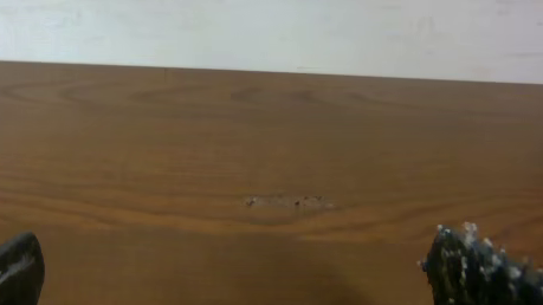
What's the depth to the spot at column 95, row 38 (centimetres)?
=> 55.8 cm
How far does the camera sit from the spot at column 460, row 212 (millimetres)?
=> 376 mm
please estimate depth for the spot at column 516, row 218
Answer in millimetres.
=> 378 mm
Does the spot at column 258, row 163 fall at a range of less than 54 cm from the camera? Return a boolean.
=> True
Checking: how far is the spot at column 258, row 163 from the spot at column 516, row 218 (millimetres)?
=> 242 mm
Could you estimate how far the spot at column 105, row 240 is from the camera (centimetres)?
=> 30.2 cm
